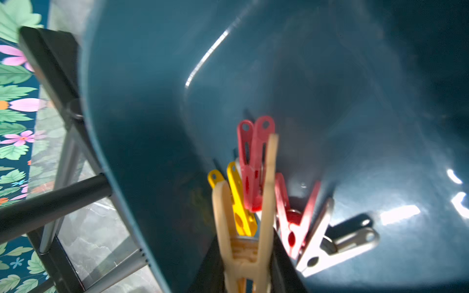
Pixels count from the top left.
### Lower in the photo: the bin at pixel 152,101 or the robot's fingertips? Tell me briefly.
In the photo, the robot's fingertips appear lower than the bin at pixel 152,101.

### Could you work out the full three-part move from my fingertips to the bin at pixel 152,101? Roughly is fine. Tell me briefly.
Should be 7 cm to the left, 6 cm up and 6 cm forward.

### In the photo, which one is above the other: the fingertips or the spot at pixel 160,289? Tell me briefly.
The fingertips appear above the spot at pixel 160,289 in the photo.

